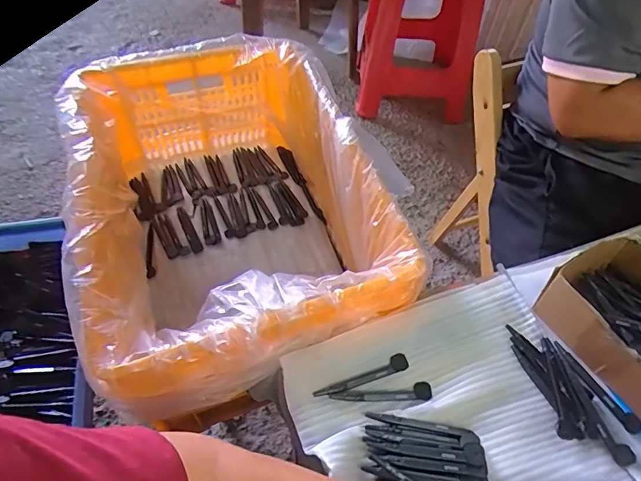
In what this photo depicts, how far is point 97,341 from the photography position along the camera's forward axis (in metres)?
0.408

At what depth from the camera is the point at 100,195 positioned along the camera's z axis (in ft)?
1.650

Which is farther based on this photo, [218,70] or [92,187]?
[218,70]

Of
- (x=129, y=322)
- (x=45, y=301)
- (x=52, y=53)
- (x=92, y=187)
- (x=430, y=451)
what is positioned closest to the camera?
(x=430, y=451)

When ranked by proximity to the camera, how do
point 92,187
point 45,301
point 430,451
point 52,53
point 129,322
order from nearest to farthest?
point 430,451, point 129,322, point 92,187, point 45,301, point 52,53

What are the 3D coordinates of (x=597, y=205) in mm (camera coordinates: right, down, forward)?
(470, -59, 760)

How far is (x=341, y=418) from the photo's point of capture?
1.346ft

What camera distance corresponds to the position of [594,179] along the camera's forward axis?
73.5cm

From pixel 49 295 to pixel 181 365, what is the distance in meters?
0.367

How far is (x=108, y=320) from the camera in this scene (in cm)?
42.6

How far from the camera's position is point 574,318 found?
17.19 inches

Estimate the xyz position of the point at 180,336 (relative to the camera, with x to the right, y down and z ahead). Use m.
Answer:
(-0.129, 0.088, 0.417)

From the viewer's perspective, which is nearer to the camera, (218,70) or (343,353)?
(343,353)

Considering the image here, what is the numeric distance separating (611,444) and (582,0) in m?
0.493

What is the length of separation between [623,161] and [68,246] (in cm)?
76.9

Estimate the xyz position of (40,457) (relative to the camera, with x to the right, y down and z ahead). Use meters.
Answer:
(-0.128, 0.099, 0.209)

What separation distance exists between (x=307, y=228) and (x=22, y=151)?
913 millimetres

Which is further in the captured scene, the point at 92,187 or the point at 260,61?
the point at 260,61

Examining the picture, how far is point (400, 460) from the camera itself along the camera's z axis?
384 mm

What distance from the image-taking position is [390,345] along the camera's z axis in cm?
45.2

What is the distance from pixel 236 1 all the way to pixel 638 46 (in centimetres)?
120.0

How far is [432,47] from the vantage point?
4.976 feet

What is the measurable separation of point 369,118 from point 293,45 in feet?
2.672
